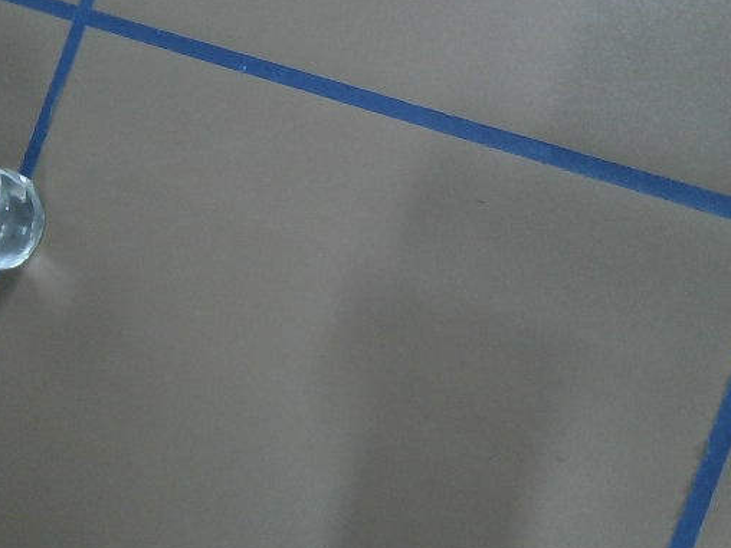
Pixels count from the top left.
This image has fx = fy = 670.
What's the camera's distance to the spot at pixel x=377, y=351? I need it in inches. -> I'd say 13.5 inches.
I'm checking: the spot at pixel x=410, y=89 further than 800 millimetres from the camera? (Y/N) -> N
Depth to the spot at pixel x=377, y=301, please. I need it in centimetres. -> Roughly 34.4 centimetres.
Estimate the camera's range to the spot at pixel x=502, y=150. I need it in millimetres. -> 332 millimetres.
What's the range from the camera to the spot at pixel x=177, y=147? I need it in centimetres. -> Roughly 37.6 centimetres from the viewpoint.
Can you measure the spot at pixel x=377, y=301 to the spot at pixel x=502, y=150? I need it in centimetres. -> Estimated: 10.0 centimetres.
